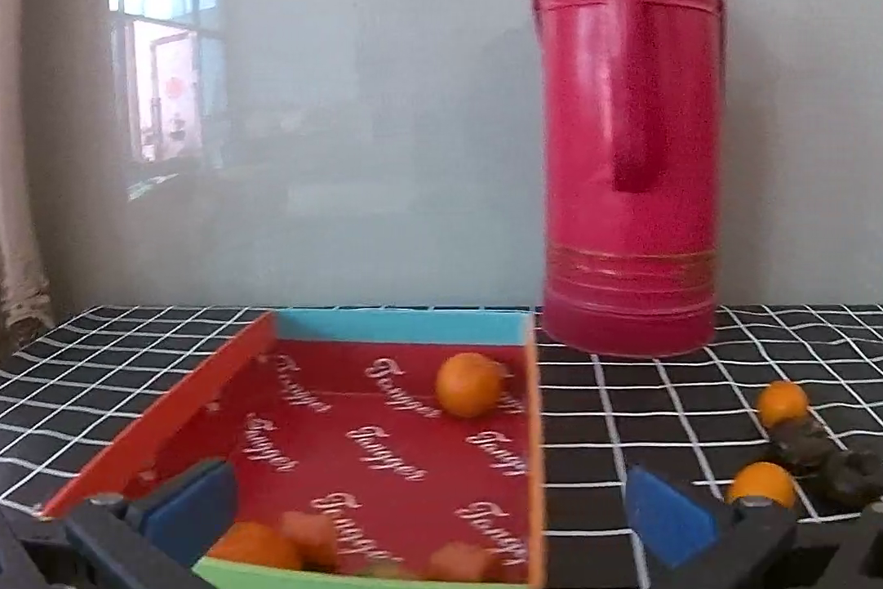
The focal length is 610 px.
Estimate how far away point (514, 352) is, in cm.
36.9
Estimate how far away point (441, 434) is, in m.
0.347
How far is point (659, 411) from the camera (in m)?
0.364
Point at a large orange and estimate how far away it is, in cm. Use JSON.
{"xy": [470, 380], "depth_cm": 35.3}
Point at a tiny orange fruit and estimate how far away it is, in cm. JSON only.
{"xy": [760, 479], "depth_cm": 23.5}
